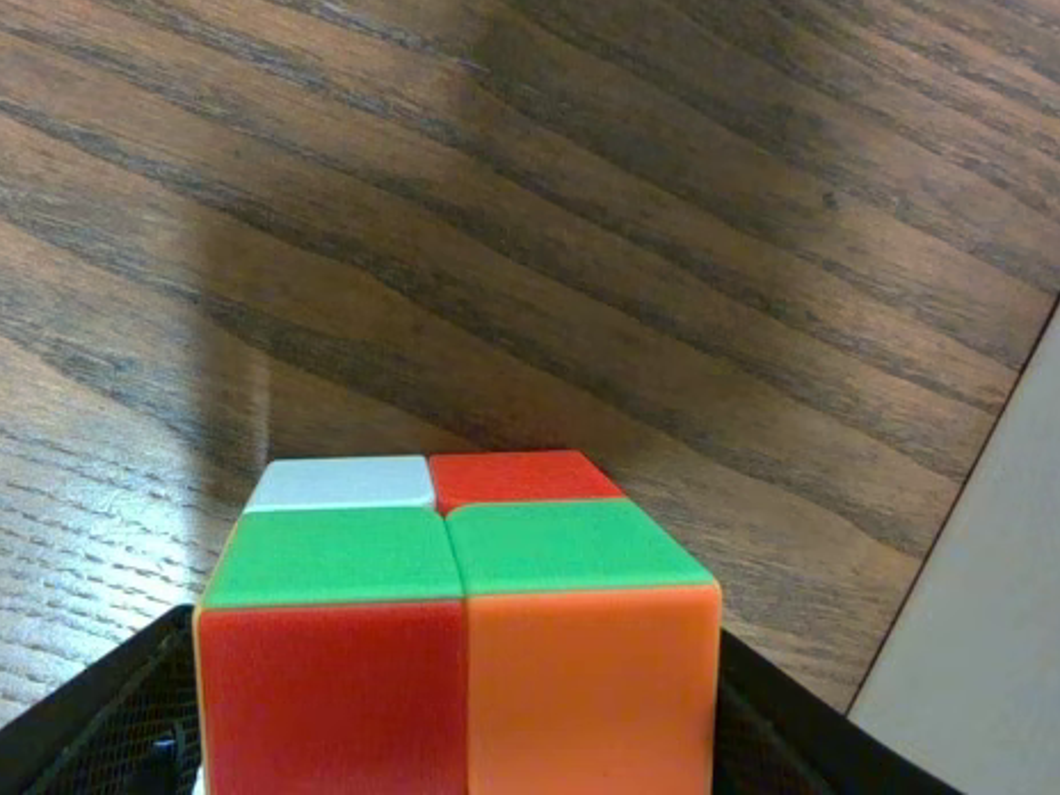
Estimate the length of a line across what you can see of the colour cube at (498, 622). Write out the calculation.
Real size: about 5.1 cm
Endpoints: (197, 622), (718, 622)
Size in the image = 718 - 197 = 521 px
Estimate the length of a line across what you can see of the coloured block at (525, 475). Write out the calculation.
Real size: about 2.4 cm
Endpoints: (434, 485), (597, 469)
Size in the image = sqrt((597 - 434)^2 + (485 - 469)^2) = 164 px
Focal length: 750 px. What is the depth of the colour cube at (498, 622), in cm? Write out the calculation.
Distance from the camera = focal length * real size / size in the image = 750 * 5.1 / 521 = 7.3 cm
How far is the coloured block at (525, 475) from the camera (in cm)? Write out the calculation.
Distance from the camera = focal length * real size / size in the image = 750 * 2.4 / 164 = 11.0 cm
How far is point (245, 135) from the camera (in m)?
0.11
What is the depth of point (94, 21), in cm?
10.3
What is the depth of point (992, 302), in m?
0.12
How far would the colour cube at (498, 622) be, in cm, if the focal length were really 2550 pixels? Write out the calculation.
Distance from the camera = focal length * real size / size in the image = 2550 * 5.1 / 521 = 25.0 cm
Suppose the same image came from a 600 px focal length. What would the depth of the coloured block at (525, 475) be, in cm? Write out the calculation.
Distance from the camera = focal length * real size / size in the image = 600 * 2.4 / 164 = 8.8 cm
